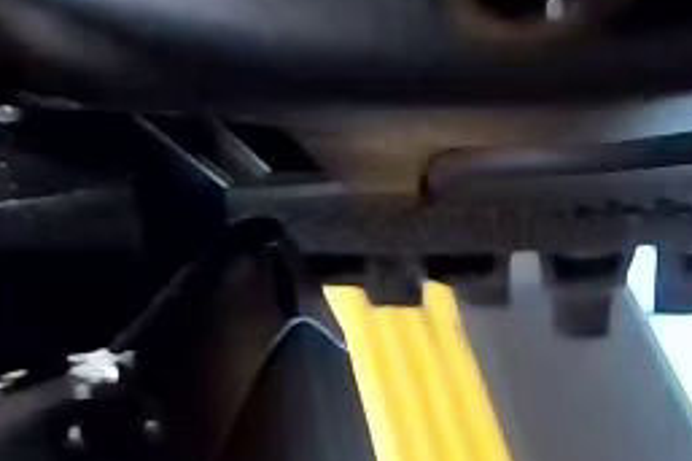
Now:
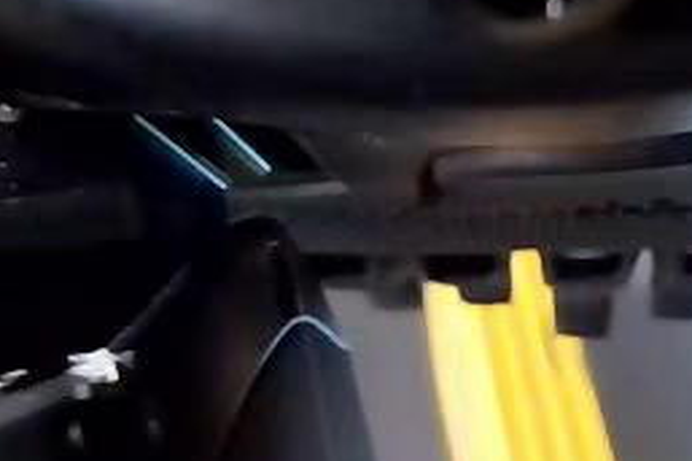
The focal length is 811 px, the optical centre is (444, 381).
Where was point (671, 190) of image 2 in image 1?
on the gripper
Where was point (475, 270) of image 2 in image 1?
on the gripper
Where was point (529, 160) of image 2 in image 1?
on the gripper
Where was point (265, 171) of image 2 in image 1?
on the gripper
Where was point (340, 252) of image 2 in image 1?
on the gripper
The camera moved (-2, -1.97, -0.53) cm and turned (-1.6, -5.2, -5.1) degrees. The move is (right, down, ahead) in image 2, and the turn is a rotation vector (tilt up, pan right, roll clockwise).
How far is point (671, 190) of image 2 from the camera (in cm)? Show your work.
In image 1: it moves with the camera, so can't triangulate
Estimated depth ≈ 6.9 cm
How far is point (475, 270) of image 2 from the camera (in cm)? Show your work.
In image 1: it moves with the camera, so can't triangulate
Estimated depth ≈ 9.5 cm
